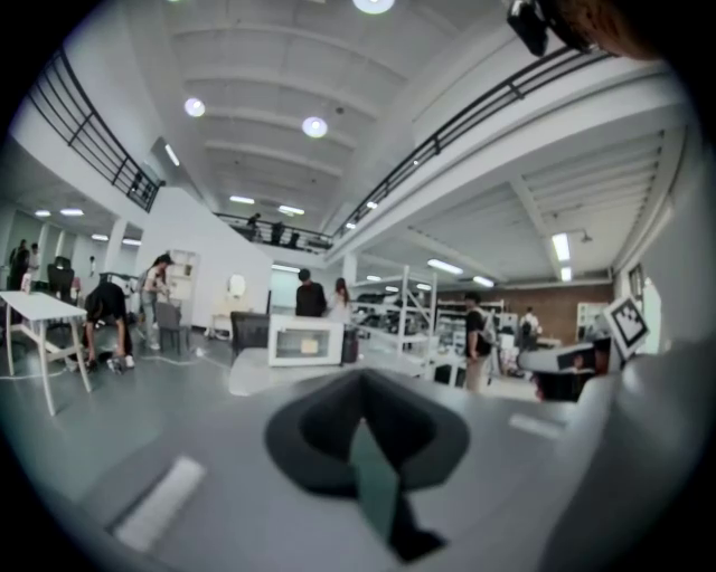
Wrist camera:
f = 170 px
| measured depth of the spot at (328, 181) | 245 in |
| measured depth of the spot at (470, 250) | 141 in |
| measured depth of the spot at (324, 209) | 314 in |
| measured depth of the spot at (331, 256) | 210 in |
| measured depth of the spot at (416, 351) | 122 in |
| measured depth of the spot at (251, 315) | 48 in |
